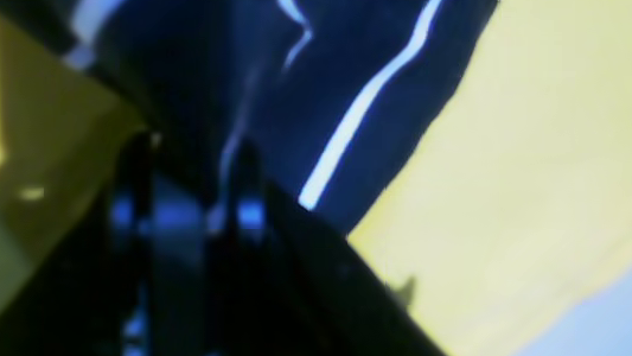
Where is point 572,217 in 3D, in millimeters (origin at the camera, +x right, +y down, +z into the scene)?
(80, 13, 225)

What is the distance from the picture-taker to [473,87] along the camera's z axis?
0.180 m

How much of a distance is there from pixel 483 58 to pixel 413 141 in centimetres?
3.0

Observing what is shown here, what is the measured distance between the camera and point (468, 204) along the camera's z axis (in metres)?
0.203

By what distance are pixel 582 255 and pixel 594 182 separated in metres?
0.030

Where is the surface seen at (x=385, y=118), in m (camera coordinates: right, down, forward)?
(0.015, -0.014, 0.156)

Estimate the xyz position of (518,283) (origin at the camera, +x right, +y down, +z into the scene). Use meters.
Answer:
(0.065, 0.035, 0.230)

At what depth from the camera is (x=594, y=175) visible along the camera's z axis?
0.220 m

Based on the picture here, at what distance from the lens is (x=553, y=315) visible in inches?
9.75

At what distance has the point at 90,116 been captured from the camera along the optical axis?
0.448 ft

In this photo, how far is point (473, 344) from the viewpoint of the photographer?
23.5 cm

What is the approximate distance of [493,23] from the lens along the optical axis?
0.174m

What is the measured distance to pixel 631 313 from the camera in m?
0.269

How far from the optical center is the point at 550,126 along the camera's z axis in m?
0.201

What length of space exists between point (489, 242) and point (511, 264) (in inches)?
0.61
